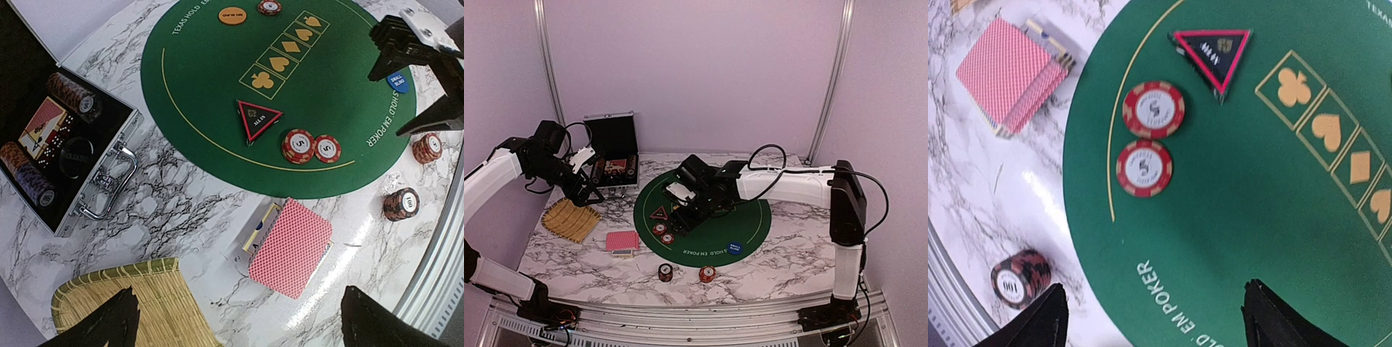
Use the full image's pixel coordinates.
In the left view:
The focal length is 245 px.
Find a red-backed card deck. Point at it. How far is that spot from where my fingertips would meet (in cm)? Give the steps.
Where the fingertips would meet: at (239, 305), depth ≈ 9.3 cm
Red-backed card deck: at (290, 246), depth ≈ 25.3 cm
Forward = object depth - fingertip depth = 25.3 - 9.3 = 16.0 cm
Right of the fingertips ≈ 5.7 cm
Down from the fingertips ≈ 2.0 cm
Distance = √(forward² + right² + down²) = √(16.0² + 5.7² + 2.0²) = 17.1 cm
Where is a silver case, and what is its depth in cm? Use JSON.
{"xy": [109, 155], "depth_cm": 28.5}
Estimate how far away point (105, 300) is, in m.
0.26
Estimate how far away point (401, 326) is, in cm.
5.5
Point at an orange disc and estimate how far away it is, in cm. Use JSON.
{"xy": [232, 15], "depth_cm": 36.8}
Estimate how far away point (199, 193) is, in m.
0.30
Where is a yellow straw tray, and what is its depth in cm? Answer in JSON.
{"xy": [163, 300], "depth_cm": 25.3}
